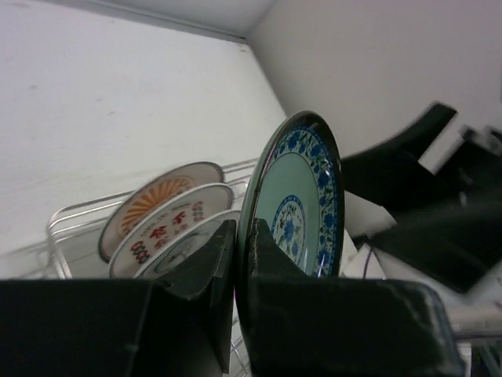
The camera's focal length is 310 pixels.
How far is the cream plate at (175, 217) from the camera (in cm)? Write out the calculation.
True size ~ 15.7 cm
Opposite edges: (109, 267), (226, 185)
Size in pixels = sqrt((226 - 109)**2 + (267 - 185)**2) = 143 px
Depth = focal length * true size / size in pixels = 310 * 15.7 / 143 = 34.0 cm
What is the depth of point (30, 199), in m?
0.367
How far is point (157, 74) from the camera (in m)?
0.604
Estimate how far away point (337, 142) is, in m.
0.876
